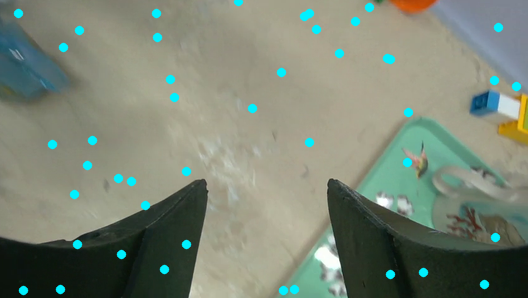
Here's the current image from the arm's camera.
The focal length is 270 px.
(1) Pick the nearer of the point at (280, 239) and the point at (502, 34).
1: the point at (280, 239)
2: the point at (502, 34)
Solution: 1
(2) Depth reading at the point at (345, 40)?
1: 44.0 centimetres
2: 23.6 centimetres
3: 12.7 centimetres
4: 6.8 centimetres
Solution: 1
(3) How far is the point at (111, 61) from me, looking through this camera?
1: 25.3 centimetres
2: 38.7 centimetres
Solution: 2
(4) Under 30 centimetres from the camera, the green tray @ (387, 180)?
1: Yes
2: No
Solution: 2
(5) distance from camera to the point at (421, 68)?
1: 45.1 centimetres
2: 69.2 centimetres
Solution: 1
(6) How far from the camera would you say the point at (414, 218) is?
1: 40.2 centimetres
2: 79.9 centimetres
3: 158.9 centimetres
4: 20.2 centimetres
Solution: 1
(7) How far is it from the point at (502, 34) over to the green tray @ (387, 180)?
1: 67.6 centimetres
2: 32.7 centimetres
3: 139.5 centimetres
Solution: 2
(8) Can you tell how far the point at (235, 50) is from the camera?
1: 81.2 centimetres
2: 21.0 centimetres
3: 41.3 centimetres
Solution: 3
